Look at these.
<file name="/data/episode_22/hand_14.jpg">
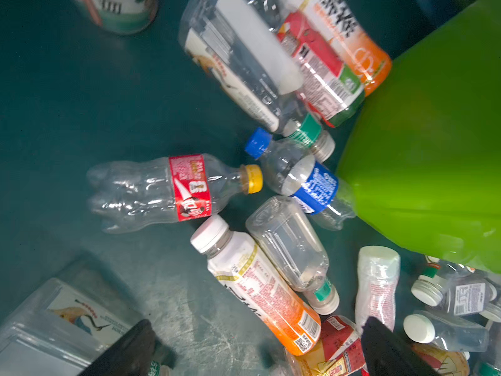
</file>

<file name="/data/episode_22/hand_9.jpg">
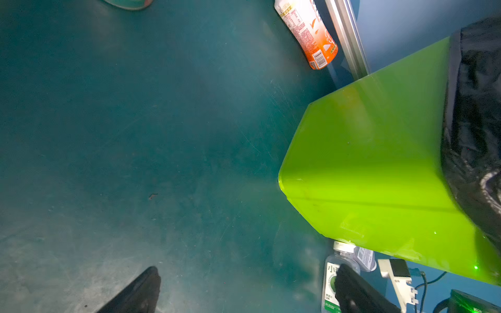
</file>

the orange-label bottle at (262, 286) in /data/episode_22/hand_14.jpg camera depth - 215mm
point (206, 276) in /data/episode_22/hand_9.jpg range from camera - 231mm
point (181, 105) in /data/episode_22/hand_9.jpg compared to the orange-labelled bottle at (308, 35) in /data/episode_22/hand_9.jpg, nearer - point (181, 105) in /data/episode_22/hand_9.jpg
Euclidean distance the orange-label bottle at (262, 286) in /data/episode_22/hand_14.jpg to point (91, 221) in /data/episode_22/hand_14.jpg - 187mm
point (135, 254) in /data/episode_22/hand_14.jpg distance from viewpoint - 230mm
